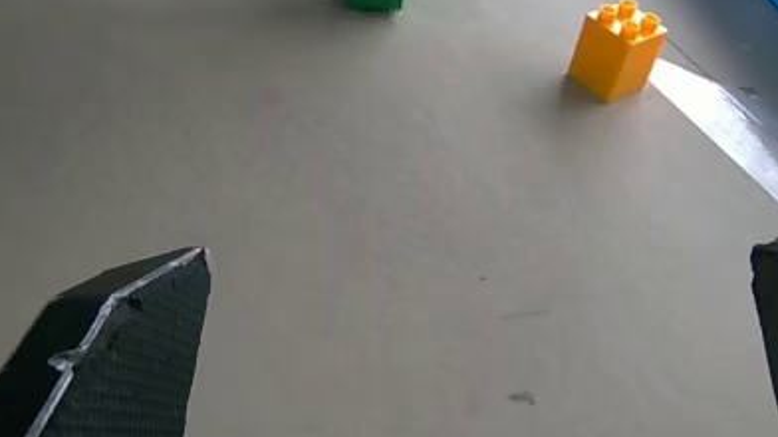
(1) I'm wondering whether the yellow cube seen at x=620, y=38 is less wide than 0.086 meters. True or false?
Solution: true
(2) how far away is the yellow cube seen at x=620, y=38 from the camera in this shot
Use metres. Roughly is fine.
Solution: It's about 0.36 meters away.
